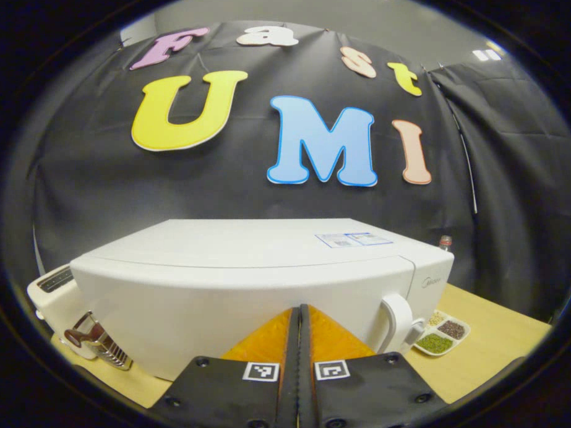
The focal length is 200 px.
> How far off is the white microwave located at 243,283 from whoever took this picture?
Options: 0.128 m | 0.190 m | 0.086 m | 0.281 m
0.128 m
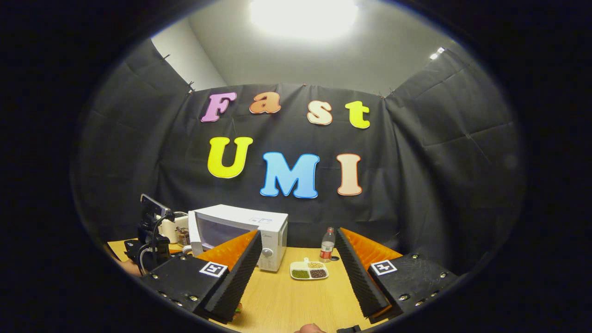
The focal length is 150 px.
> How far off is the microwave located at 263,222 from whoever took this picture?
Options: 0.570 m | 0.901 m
0.570 m
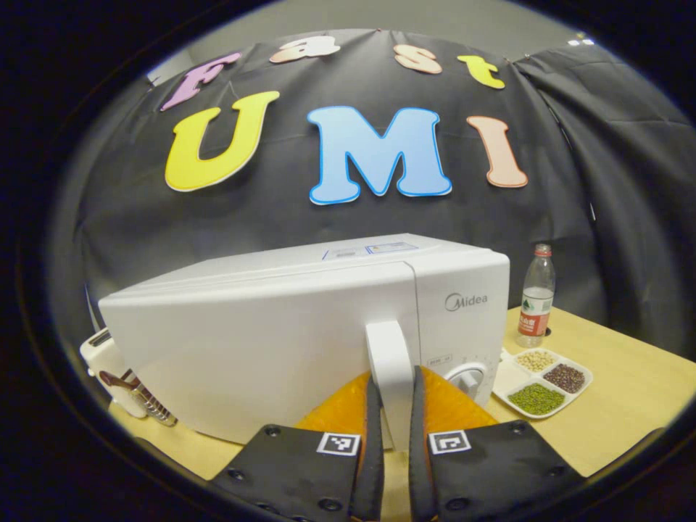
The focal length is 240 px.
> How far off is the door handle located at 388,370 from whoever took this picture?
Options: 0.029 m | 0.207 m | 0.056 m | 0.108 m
0.108 m
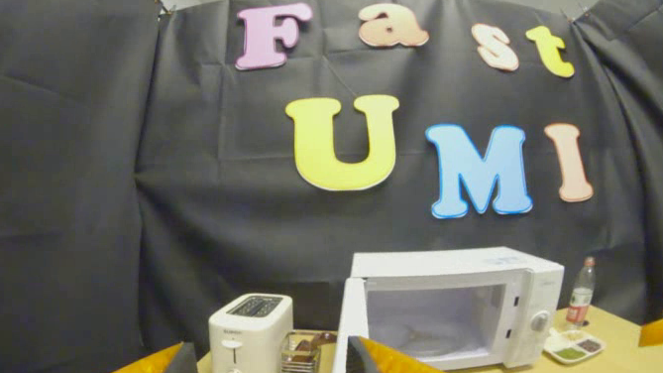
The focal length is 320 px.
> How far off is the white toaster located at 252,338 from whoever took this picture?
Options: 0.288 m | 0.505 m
0.505 m
